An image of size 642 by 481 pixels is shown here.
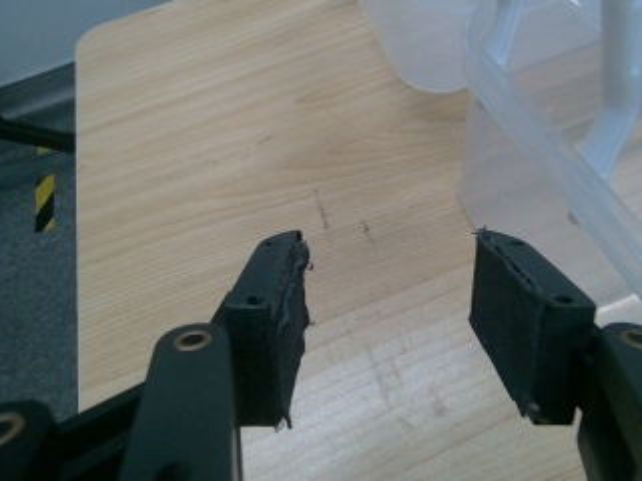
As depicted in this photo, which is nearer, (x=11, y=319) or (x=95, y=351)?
(x=95, y=351)

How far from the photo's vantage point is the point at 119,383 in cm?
22.8

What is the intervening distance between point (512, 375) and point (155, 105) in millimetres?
325

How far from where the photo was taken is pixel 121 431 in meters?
0.067

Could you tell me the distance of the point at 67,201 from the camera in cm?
115.5

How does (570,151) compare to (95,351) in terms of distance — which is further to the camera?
(95,351)

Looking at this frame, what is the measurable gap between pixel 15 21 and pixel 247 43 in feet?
3.968

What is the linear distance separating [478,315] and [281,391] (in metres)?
0.054

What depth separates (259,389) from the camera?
0.254 ft

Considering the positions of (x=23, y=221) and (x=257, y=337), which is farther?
(x=23, y=221)

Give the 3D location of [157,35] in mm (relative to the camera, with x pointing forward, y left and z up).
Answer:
(379, 139, 176)

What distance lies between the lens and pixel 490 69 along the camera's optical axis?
6.09 inches

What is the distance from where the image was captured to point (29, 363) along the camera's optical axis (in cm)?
95.0

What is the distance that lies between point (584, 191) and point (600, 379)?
0.252 ft

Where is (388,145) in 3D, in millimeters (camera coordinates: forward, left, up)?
(274, -43, 60)

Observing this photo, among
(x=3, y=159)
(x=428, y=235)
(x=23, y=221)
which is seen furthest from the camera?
(x=3, y=159)

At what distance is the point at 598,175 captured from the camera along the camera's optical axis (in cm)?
12.2

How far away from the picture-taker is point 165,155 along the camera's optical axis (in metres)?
0.305

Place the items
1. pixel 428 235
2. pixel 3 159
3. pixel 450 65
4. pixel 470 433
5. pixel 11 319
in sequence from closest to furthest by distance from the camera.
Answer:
1. pixel 470 433
2. pixel 428 235
3. pixel 450 65
4. pixel 11 319
5. pixel 3 159

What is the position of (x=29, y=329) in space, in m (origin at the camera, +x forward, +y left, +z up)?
(0.992, 0.641, -0.197)

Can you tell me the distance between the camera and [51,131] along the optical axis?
1175mm

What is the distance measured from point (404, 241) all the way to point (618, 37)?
0.470 feet

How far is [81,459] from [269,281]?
0.039 meters
